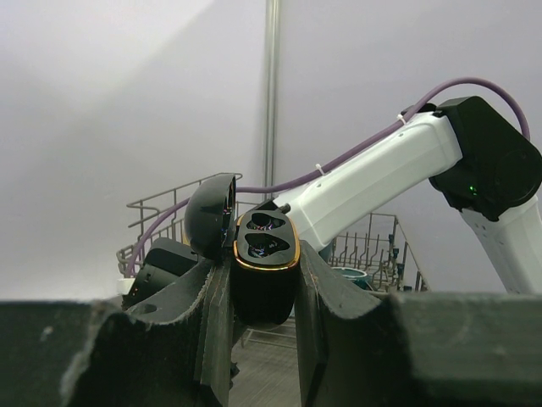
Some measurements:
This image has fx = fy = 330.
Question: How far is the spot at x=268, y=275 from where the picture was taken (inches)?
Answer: 4.1 in.

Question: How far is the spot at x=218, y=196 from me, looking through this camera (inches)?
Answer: 4.2 in.

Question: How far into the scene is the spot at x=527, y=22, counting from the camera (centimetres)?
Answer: 65.8 cm.

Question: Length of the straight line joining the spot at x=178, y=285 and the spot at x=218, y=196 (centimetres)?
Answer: 3.0 cm.

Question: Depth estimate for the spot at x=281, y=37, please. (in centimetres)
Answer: 100.6 cm.

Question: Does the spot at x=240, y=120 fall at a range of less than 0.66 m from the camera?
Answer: No.

